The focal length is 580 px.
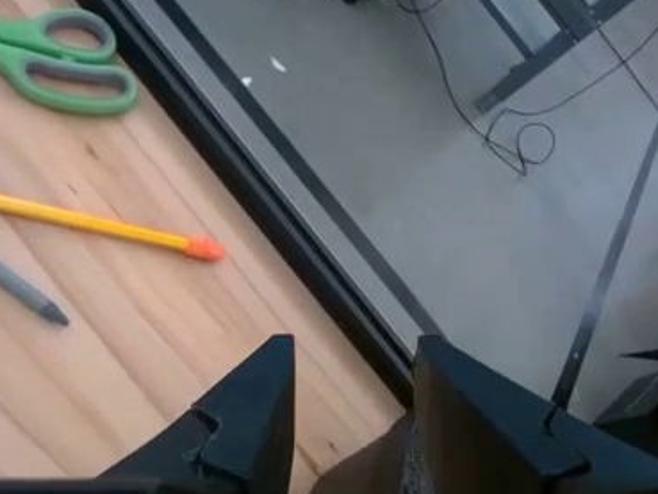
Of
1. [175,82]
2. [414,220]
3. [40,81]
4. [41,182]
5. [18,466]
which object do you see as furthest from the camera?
[414,220]

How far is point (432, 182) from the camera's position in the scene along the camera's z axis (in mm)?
2120

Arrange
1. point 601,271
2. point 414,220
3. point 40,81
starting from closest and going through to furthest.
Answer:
point 40,81
point 414,220
point 601,271

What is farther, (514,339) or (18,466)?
(514,339)

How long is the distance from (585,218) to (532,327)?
92.1 centimetres

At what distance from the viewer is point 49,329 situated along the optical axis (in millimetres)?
272

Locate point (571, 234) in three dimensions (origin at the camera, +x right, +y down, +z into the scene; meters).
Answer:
(1.074, -0.054, 2.610)

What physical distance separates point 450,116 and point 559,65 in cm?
132.8

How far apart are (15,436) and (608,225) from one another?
3041 mm

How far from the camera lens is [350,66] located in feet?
6.977

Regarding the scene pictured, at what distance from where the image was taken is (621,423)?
1.973 meters

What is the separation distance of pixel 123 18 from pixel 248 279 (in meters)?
0.185

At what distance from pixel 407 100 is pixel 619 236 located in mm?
1405

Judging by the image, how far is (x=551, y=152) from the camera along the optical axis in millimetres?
2841

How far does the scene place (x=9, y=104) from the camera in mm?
312

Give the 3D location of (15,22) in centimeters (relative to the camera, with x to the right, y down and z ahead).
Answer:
(-18.0, -12.9, 32.5)

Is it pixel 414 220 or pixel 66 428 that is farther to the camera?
pixel 414 220

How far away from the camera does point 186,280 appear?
331mm

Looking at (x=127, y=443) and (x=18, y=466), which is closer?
(x=18, y=466)

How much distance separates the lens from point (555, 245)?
247.0 cm

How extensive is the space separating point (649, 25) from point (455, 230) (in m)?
3.415

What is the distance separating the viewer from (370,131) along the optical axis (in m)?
2.028

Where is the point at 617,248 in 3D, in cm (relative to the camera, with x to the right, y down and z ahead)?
(139.0, 1.0, 283.8)
